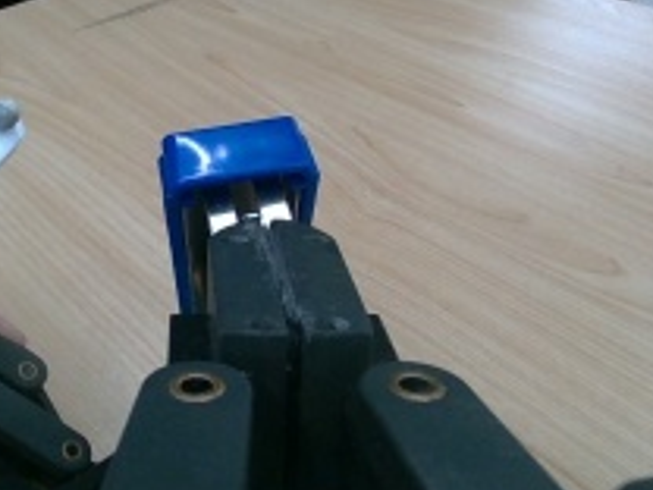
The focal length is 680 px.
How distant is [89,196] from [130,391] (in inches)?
4.55

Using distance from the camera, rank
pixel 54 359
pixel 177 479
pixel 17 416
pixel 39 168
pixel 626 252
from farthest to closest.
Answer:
pixel 39 168
pixel 626 252
pixel 54 359
pixel 17 416
pixel 177 479

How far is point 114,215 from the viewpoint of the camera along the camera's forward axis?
29.7 cm

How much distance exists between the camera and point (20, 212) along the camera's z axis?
29.4 cm

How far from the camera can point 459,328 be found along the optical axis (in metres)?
0.260

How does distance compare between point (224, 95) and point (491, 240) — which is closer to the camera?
point (491, 240)

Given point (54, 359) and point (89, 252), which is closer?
point (54, 359)

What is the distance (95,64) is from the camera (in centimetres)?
40.1

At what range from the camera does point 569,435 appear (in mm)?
230

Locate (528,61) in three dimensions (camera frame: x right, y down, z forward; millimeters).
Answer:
(114, -107, 419)

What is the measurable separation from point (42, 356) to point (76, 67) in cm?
22.5

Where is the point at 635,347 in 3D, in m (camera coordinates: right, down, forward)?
(0.106, 0.036, 0.259)

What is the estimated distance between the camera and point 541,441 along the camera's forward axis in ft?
0.746

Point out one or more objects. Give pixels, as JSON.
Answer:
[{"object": "raised blue lid", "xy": [240, 164]}]

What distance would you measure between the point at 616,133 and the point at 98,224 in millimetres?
257

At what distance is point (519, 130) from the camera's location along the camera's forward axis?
0.363 meters

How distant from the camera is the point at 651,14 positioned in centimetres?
47.5
